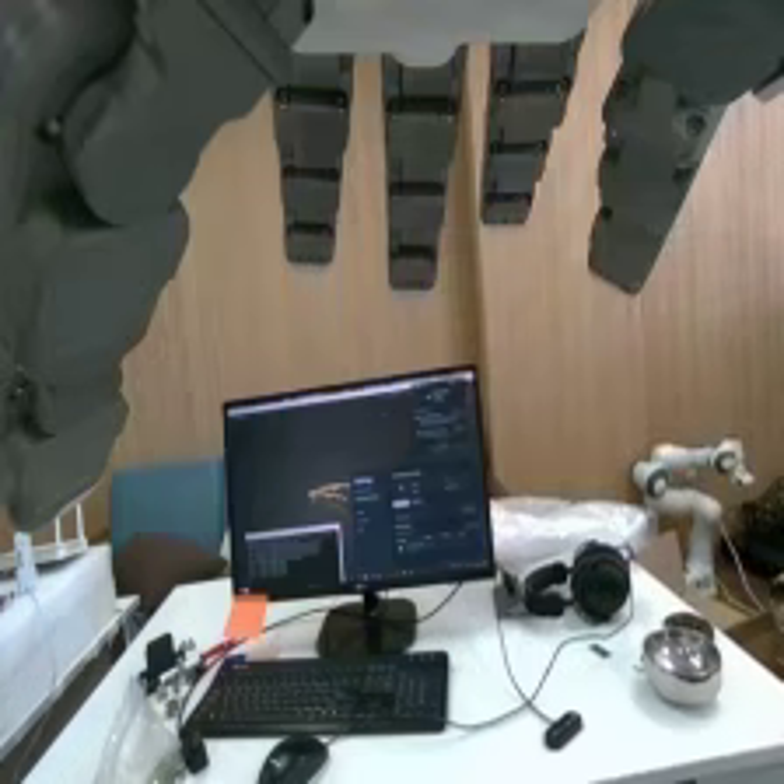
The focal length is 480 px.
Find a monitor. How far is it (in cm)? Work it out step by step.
Pixel: (365, 488)
Opposite edges: (228, 524), (486, 502)
Size in the image = √((486 - 228)² + (524 - 502)²) = 259 px
True size ≈ 53.6 cm
Depth = focal length · true size / size in the image = 480 · 53.6 / 259 = 99.3 cm
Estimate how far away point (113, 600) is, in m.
1.245
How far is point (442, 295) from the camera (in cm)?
275.6
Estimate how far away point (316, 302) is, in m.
2.707
